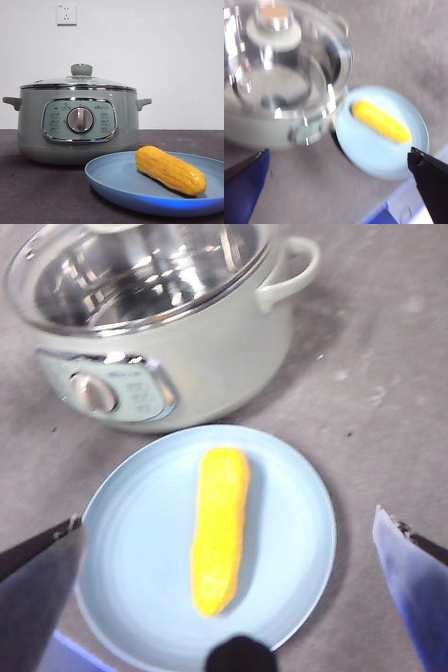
Is the robot's tool lined up with the plate located at [302, 504], allowing 5 centimetres of error? Format: JSON
Answer: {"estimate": false}
How far away along the pointing direction is the plate located at [302, 504] from the gripper fingertips? In centimeters, please. Format: JSON
Answer: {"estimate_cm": 18.0}
